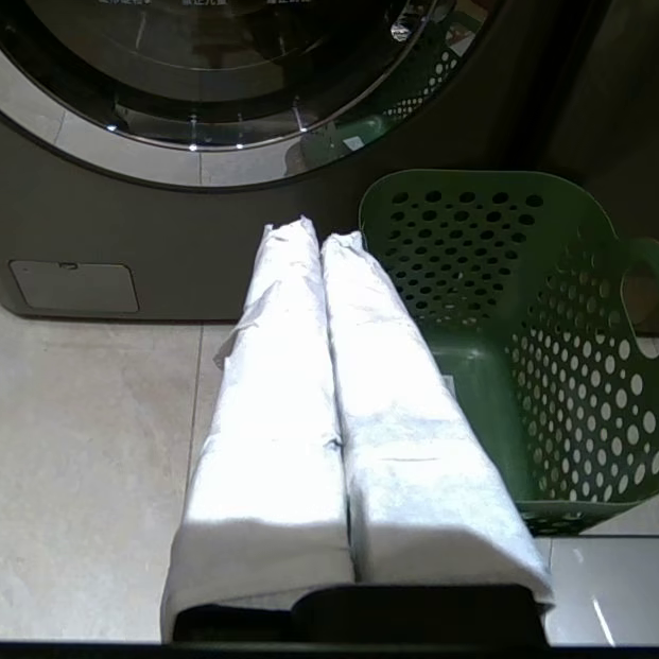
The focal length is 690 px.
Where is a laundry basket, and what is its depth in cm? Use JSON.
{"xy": [506, 259], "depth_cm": 83.4}
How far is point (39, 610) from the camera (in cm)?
79.6
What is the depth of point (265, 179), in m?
0.76
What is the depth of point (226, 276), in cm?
92.0
